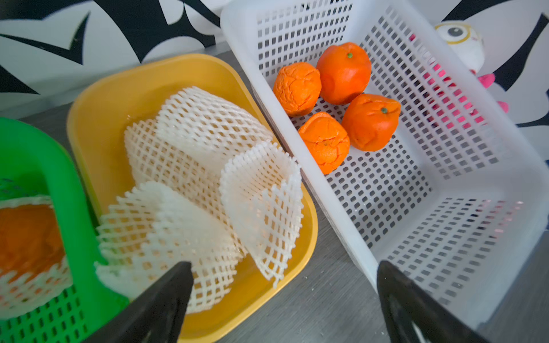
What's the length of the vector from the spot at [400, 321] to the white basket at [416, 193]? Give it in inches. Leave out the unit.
10.6
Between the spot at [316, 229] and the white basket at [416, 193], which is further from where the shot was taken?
white basket at [416, 193]
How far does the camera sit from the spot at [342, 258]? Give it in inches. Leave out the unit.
9.5
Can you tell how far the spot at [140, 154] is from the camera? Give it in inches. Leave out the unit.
7.7
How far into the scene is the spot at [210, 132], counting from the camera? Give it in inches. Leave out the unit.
7.1
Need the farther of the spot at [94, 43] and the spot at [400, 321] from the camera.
spot at [94, 43]
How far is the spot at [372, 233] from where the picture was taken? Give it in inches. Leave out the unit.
10.4
